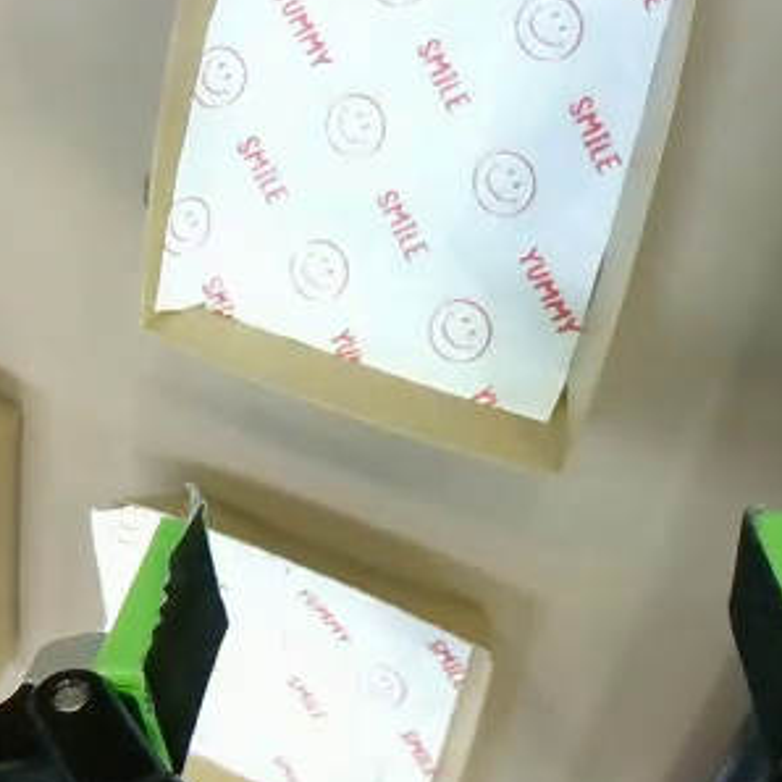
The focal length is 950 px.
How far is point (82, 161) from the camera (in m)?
0.29
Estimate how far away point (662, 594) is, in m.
0.26
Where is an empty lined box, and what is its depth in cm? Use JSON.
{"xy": [431, 145], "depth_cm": 25.4}
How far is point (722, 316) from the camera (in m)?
0.24
